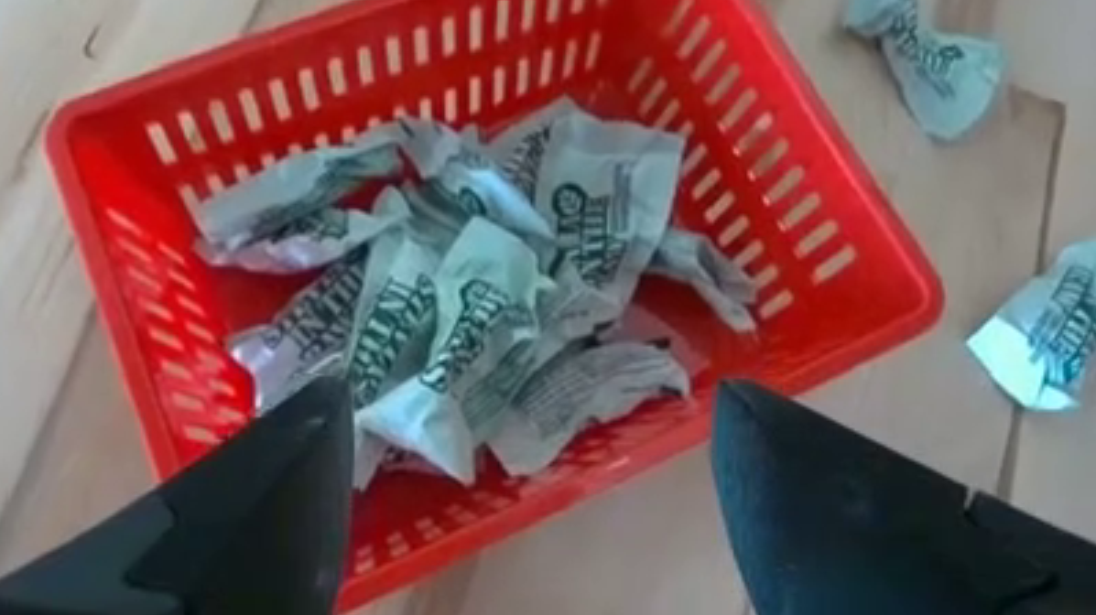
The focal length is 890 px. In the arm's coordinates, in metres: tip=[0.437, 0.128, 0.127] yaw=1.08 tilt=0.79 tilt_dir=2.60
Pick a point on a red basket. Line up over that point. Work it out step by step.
Red basket: pixel (201, 171)
Spot straight below the gripper: (496, 500)
Gap right in the picture ≈ -0.066 m
Gap up in the picture ≈ 0.079 m
Picture right, in the arm's axes = (cos(yaw), sin(yaw)) = (cos(1.08), sin(1.08)) = (0.471, 0.882)
Picture up, in the arm's axes = (-sin(yaw), cos(yaw)) = (-0.882, 0.471)
Move = gap right × picture right + gap up × picture up = -0.066 × (0.471, 0.882) + 0.079 × (-0.882, 0.471) = (-0.101, -0.021) m
Goal = tip + move = (0.437, 0.128) + (-0.101, -0.021) = (0.336, 0.107) m
Length of the move = √((-0.101)² + (-0.021)²) = 0.103 m
Already lined up (within 0.02 m)? 0.103 ≥ 0.02, so no
